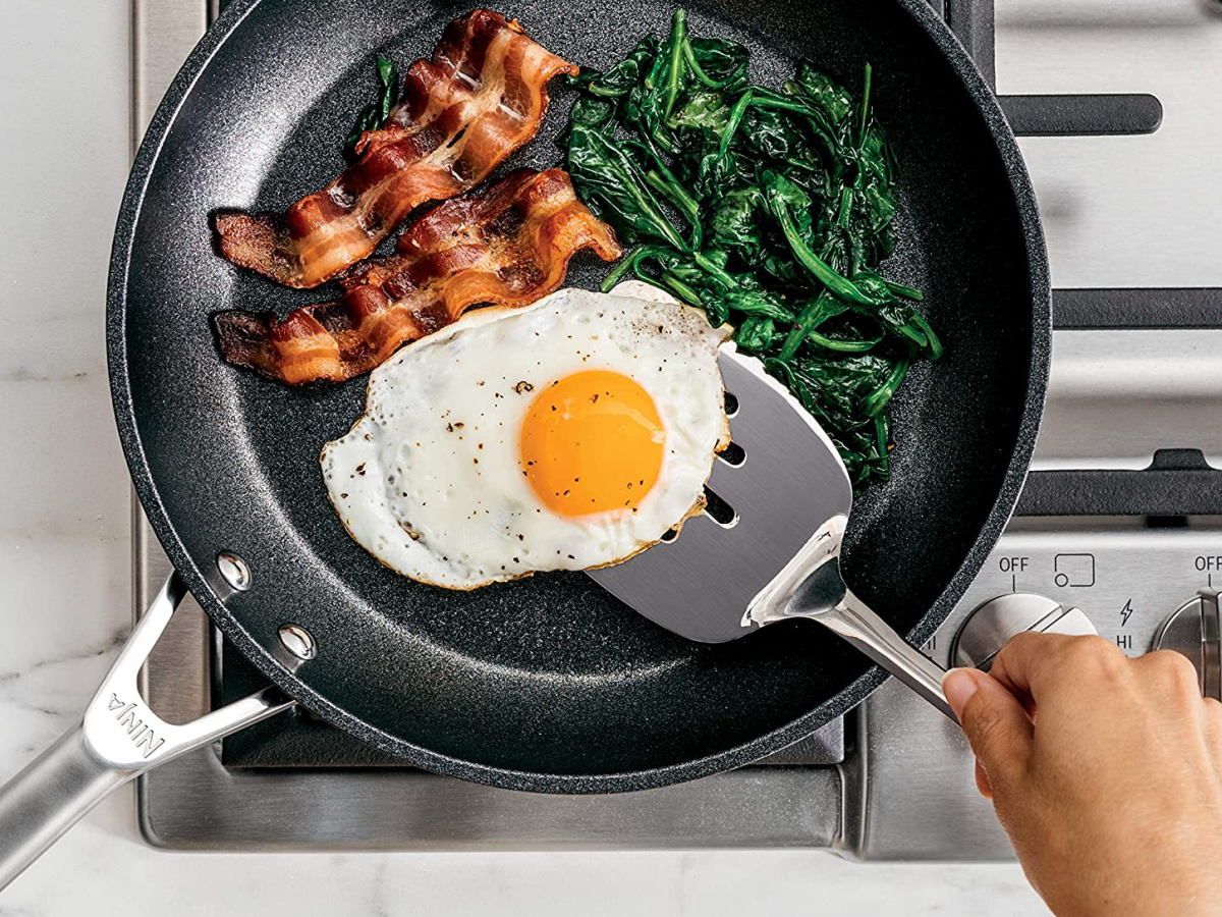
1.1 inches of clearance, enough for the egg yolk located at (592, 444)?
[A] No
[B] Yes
[A]
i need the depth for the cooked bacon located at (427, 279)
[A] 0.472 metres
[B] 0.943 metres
[A]
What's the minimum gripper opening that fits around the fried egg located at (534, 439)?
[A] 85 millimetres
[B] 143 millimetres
[A]
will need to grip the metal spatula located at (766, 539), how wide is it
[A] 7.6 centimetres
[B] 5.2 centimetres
[A]
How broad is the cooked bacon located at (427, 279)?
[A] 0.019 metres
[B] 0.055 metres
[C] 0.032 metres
[C]
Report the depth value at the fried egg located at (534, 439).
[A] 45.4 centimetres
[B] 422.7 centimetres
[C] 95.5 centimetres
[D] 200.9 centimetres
[A]
